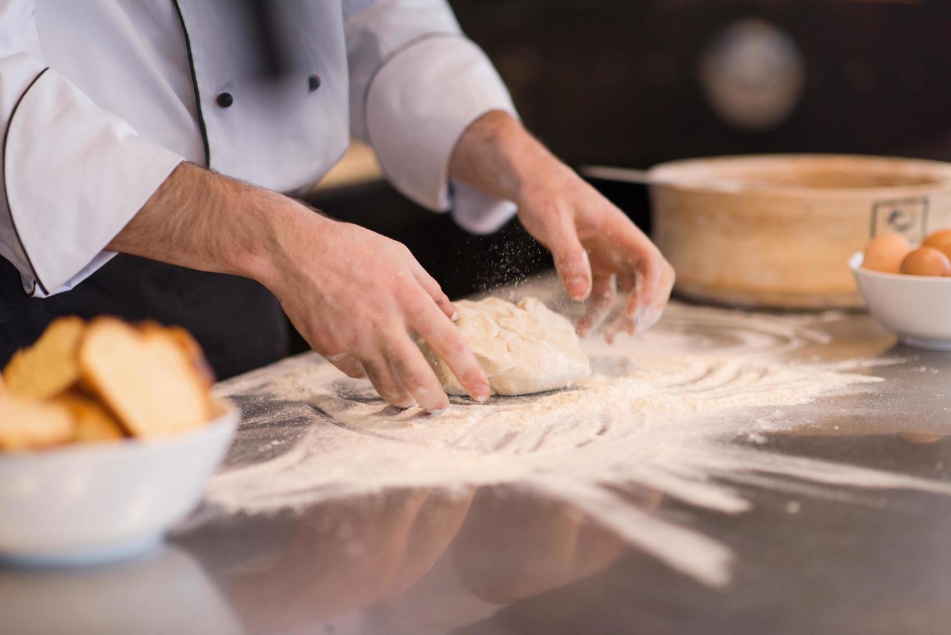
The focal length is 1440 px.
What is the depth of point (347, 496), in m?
0.87
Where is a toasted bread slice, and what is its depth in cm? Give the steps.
Location: (144, 378)
Edges: (85, 332), (202, 424)
Size in the image = √((202 − 85)² + (424 − 332)²) = 149 px
Physical size ≈ 7.8 cm
Distance from the camera = focal length × physical size / size in the image = 1440 × 7.8 / 149 = 75.4 cm
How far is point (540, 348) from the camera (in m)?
1.08
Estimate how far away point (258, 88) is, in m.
1.22
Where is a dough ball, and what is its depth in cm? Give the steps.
Location: (516, 348)
Edges: (421, 342), (587, 357)
Size in the image = √((587 − 421)² + (357 − 342)²) = 167 px
Physical size ≈ 12.6 cm
Distance from the camera = focal length × physical size / size in the image = 1440 × 12.6 / 167 = 108.6 cm
